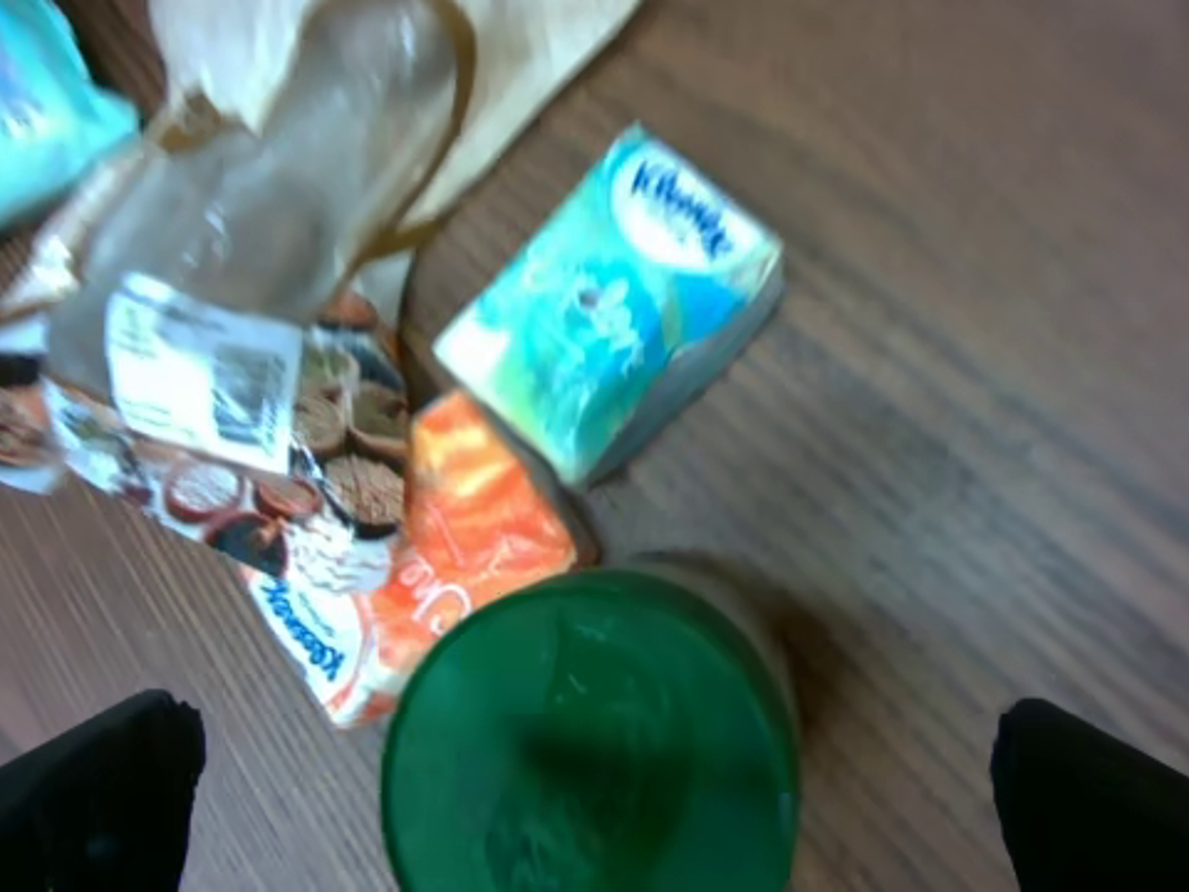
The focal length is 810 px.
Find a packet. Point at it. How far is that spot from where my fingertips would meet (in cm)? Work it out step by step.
Where the fingertips would meet: pixel (610, 737), depth ≈ 9.5 cm
Packet: pixel (632, 298), depth ≈ 18.0 cm
Ahead = object depth − fingertip depth = 18.0 − 9.5 = 8.5 cm
Right of the fingertips ≈ 0.5 cm
Down from the fingertips ≈ -6.7 cm
Distance = √(ahead² + right² + down²) = √(8.5² + 0.5² + (-6.7)²) = 10.8 cm
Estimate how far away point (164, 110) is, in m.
0.251
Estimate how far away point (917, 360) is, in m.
0.198
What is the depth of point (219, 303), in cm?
18.5
